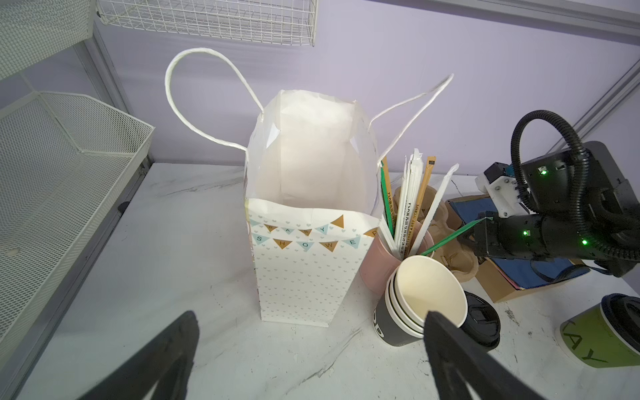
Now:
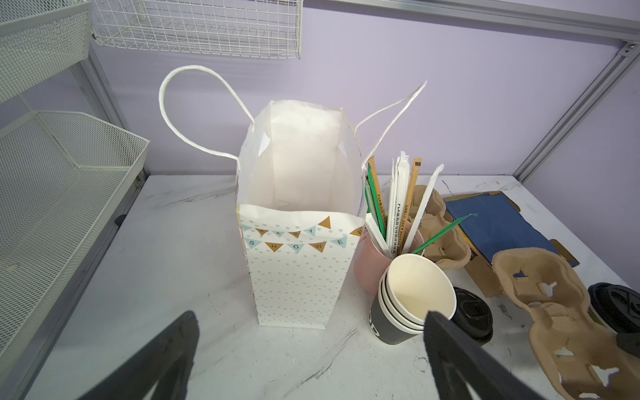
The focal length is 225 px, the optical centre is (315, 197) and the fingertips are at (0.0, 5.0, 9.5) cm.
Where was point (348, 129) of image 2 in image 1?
[362, 123]
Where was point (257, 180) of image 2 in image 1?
[265, 172]
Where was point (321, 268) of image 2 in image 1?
[329, 268]
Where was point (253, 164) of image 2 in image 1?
[261, 156]
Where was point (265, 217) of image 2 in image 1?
[275, 213]
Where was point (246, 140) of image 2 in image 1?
[254, 131]
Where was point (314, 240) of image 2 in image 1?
[325, 239]
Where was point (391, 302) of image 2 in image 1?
[398, 304]
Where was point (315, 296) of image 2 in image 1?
[321, 294]
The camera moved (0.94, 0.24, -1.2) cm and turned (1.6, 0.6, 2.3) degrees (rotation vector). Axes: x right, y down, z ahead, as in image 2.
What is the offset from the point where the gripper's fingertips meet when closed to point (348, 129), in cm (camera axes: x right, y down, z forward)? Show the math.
Same point in image 1: (362, 123)
Lens distortion: small
With the camera's turn undone = (362, 123) rotated by (-1.6, -0.6, -2.3) degrees = (356, 128)
Disparity in x = 356 - 348 = 8 px, too small to triangulate
Estimated depth ≈ 31.3 cm
Right of the camera ≈ 4.7 cm
Down from the camera ≈ -8.9 cm
Offset = (right, down, depth) - fingertips = (4.7, -8.9, 31.3) - (0.0, 5.0, 9.5) = (4.7, -13.9, 21.8) cm
If I closed now, would that point be between the fingertips? no
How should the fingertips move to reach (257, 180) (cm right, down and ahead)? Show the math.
Same point in image 1: (265, 172)
Lens distortion: small
With the camera's turn undone = (265, 172) rotated by (-1.6, -0.6, -2.3) degrees = (262, 180)
Disparity in x = 262 - 257 = 5 px, too small to triangulate
Estimated depth ≈ 31.1 cm
Right of the camera ≈ -8.0 cm
Down from the camera ≈ -2.2 cm
Offset = (right, down, depth) - fingertips = (-8.0, -2.2, 31.1) - (0.0, 5.0, 9.5) = (-8.0, -7.2, 21.6) cm
If I closed now, would that point be between the fingertips? no
